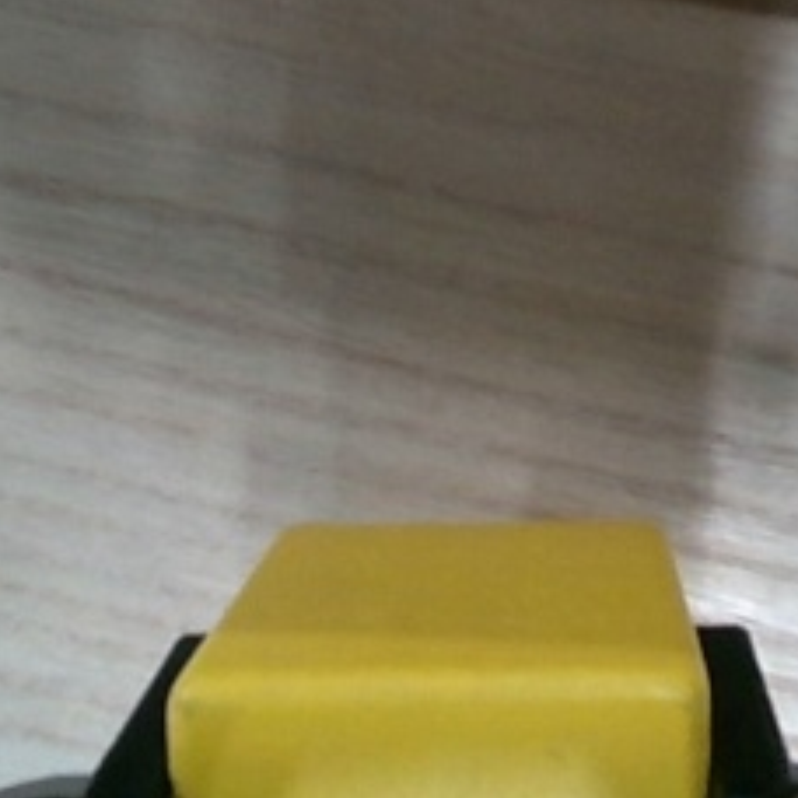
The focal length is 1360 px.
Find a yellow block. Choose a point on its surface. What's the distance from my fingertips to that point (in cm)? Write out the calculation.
Where the fingertips would meet: at (461, 694), depth ≈ 16.4 cm
Yellow block: at (439, 729), depth ≈ 12.6 cm
Forward = object depth - fingertip depth = 12.6 - 16.4 = -3.8 cm
Right of the fingertips ≈ 0.0 cm
Down from the fingertips ≈ -1.1 cm
Total distance = √(forward² + right² + down²) = √((-3.8)² + 0.0² + (-1.1)²) = 4.0 cm
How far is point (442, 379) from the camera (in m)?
0.187
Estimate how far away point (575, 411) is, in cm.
18.6
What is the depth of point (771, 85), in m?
0.184
